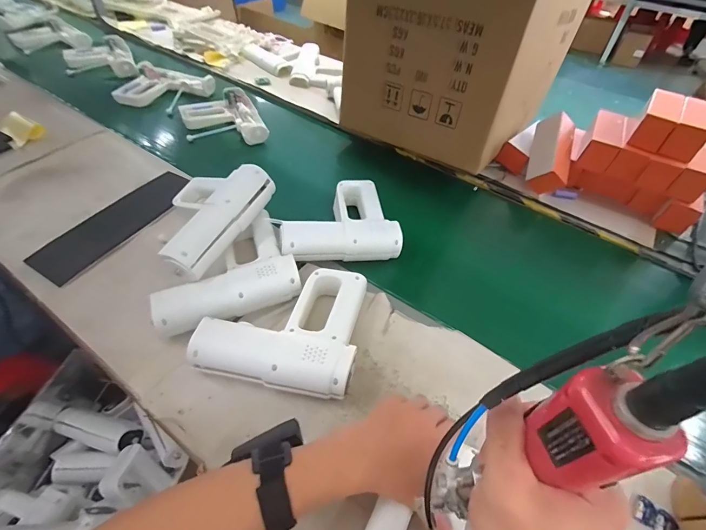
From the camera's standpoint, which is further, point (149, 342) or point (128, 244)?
point (128, 244)

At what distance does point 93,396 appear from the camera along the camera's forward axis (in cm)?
93.1

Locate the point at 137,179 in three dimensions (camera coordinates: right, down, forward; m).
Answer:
(-0.435, -0.173, 0.716)

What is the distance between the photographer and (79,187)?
27.80 inches

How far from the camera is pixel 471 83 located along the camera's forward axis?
2.162 feet

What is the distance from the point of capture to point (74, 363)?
87.2 centimetres

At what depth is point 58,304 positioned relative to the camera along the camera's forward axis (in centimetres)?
55.0

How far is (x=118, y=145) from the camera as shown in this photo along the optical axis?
0.780 m

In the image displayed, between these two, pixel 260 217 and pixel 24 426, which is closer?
pixel 260 217

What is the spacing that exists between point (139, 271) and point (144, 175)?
0.234m

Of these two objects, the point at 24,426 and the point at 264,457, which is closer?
the point at 264,457

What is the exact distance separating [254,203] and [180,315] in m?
0.202

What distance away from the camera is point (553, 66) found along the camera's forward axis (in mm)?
854

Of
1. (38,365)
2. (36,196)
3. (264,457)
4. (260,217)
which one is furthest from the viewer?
(38,365)

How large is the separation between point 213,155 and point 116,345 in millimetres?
576

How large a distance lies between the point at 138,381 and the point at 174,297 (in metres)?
0.119

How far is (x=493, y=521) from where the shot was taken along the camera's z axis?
19.3cm

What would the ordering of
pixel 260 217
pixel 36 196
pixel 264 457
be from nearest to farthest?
pixel 264 457 → pixel 260 217 → pixel 36 196

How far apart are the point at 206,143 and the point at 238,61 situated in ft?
1.480

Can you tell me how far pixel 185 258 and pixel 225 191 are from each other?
12.4 cm

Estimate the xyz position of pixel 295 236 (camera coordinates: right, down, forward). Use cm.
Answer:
(-9.4, -4.7, 58.5)

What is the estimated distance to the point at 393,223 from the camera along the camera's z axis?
0.637 meters

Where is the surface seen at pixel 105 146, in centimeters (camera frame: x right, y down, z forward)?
(-55.4, -26.5, 79.6)
